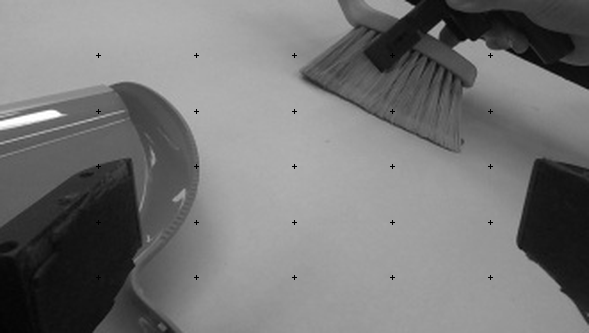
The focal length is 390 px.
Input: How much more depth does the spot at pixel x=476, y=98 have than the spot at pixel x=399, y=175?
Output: 0.137 metres
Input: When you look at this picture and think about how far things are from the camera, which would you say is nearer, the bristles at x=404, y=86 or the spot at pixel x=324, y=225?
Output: the spot at pixel x=324, y=225
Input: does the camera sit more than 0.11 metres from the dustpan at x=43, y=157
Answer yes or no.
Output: yes
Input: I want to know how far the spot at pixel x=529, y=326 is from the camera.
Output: 0.196 metres
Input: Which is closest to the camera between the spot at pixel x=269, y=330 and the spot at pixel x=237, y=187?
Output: the spot at pixel x=269, y=330
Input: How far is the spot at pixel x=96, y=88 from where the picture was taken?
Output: 0.238 metres
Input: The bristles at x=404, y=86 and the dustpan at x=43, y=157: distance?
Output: 0.258 metres
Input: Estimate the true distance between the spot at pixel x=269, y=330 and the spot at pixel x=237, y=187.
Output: 0.082 metres
